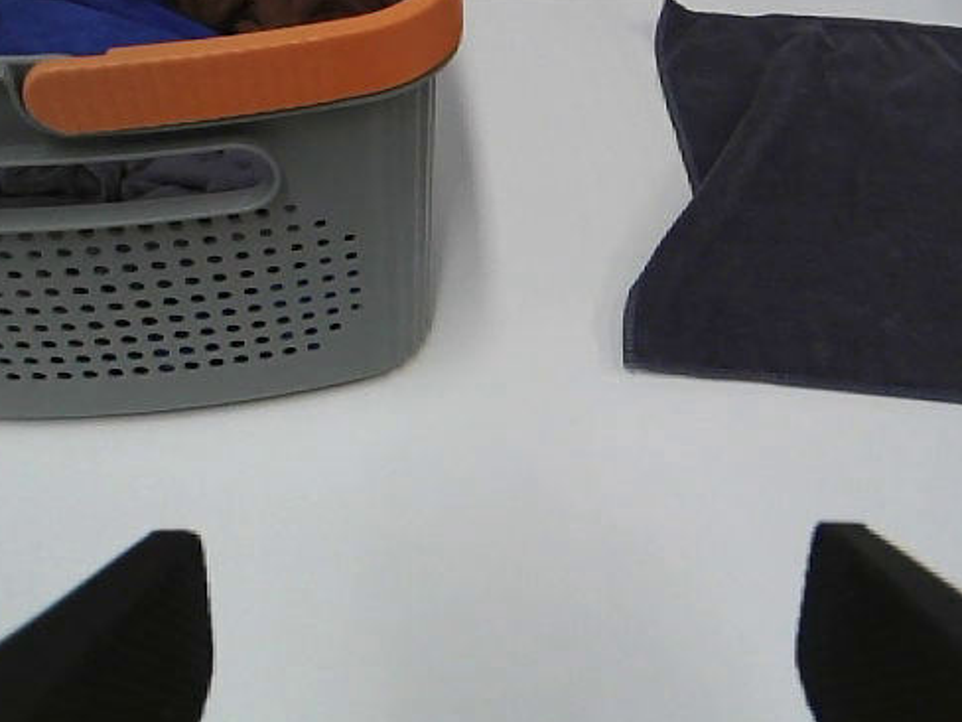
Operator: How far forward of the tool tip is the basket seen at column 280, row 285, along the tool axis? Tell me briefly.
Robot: Roughly 27.4cm ahead of the tips.
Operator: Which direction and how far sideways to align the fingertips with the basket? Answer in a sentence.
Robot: It's 8.5cm to the left.
